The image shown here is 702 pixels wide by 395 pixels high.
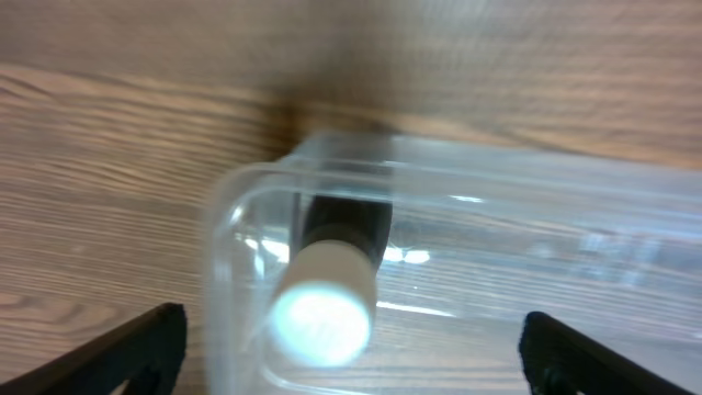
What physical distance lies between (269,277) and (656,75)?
0.24m

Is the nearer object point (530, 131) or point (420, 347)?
point (530, 131)

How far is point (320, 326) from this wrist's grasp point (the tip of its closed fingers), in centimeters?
1.1

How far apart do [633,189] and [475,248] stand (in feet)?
0.30

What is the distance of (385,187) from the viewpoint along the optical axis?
0.20m

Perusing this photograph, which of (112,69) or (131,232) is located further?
(131,232)

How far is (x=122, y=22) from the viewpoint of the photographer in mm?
178

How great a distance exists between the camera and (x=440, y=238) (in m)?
0.21

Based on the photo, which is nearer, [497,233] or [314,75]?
[314,75]

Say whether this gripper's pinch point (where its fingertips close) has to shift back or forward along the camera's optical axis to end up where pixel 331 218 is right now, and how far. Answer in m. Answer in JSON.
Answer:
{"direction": "forward", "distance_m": 0.038}

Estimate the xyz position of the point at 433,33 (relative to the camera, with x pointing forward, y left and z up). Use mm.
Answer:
(171, -39, 80)

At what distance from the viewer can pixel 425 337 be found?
0.805 ft

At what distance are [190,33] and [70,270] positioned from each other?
18.5 cm

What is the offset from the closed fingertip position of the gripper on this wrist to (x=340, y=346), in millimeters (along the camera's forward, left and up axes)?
(10, 3, -10)

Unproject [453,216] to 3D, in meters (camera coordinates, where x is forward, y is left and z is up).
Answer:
(0.208, -0.059, -0.011)

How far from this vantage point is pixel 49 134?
20.4 cm

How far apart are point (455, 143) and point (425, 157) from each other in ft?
0.06

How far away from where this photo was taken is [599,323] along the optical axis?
0.23m

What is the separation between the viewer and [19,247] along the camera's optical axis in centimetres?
23.7

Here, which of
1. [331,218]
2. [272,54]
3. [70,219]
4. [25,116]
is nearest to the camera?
[331,218]

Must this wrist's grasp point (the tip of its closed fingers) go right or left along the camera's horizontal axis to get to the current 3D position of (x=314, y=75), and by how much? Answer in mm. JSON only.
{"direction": "left", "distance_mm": 19}

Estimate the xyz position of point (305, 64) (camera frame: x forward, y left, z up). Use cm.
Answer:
(18.1, 2.4, 6.8)

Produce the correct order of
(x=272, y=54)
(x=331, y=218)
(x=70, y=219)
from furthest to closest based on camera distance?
(x=70, y=219) > (x=272, y=54) > (x=331, y=218)

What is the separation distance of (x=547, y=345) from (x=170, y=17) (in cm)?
20.7

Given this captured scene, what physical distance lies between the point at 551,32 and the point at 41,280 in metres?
0.35

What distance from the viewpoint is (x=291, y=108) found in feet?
0.62

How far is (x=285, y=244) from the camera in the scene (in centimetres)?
22.3
